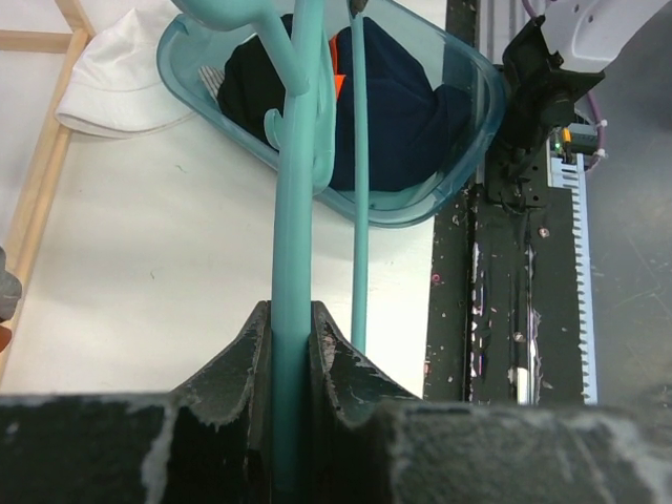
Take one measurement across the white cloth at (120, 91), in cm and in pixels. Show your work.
True size ~ 14.0 cm
Opposite edges: (112, 26), (126, 136)
Size in the image = sqrt((126 - 112)**2 + (136 - 26)**2) = 111 px
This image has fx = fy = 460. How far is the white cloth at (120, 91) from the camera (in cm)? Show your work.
Distance = focal length * true size / size in the image = 460 * 14.0 / 111 = 58.0 cm
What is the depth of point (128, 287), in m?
0.504
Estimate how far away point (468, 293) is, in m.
0.503
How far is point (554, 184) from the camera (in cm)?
53.5
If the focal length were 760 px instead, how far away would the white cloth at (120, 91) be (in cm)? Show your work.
Distance = focal length * true size / size in the image = 760 * 14.0 / 111 = 95.9 cm
